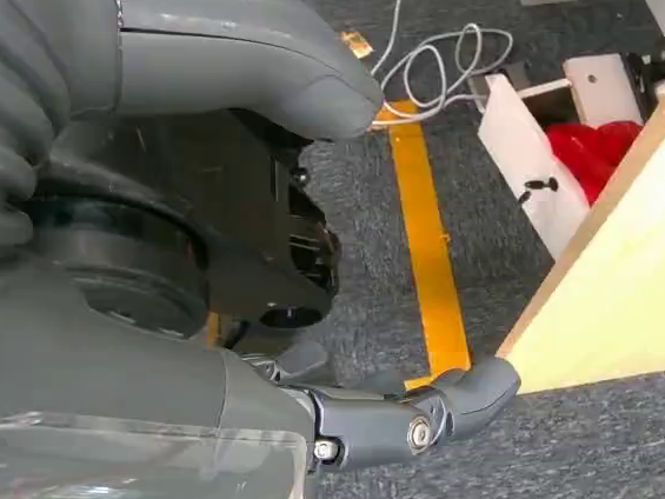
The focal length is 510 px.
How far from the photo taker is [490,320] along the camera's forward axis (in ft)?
2.465

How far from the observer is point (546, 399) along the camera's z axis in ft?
2.261

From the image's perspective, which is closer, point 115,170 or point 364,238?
point 115,170

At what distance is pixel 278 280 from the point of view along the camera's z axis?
1.100 ft

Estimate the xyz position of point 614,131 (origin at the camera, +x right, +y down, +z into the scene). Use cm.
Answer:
(42.3, -17.7, 72.0)

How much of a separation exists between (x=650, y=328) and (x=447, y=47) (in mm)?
728

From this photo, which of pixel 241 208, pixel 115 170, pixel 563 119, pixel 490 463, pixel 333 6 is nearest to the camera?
pixel 115 170

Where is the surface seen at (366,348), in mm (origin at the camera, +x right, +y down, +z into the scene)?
(51, 143, 737)

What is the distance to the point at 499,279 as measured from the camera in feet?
2.567

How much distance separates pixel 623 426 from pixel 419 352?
297mm

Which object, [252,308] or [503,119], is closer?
[252,308]

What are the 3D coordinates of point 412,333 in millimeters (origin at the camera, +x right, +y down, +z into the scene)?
(119, 124, 745)

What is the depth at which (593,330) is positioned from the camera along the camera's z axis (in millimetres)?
448

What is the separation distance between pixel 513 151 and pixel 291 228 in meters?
0.573

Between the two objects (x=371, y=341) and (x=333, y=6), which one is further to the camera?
(x=333, y=6)

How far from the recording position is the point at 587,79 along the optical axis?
2.551ft

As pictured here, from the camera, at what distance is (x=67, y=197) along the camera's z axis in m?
0.226

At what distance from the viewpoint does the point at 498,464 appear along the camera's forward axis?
0.656 metres

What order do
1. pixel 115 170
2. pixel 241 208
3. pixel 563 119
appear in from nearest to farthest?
1. pixel 115 170
2. pixel 241 208
3. pixel 563 119

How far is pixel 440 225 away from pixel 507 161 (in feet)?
0.522

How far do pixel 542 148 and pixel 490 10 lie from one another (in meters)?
0.509

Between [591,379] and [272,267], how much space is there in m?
0.560

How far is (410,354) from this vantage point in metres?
0.730
